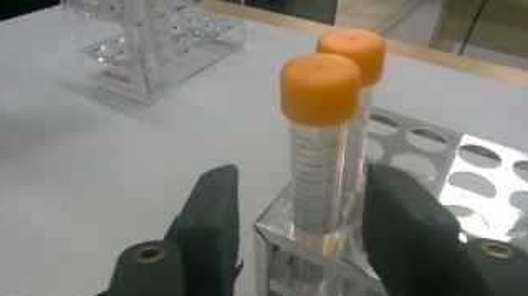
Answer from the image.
Of the two, the perforated metal rack at [525, 202] and the orange cap at [321, 80], which is closest to the camera?
[a] the orange cap [b] the perforated metal rack
a

How much jaw opening does the orange cap at [321, 80] require?
[a] 39 millimetres [b] 19 millimetres [c] 9 millimetres
b

Work out how far the perforated metal rack at [525, 202] is from the orange cap at [321, 80].
[a] 160 millimetres [b] 105 millimetres [c] 69 millimetres [d] 243 millimetres
b

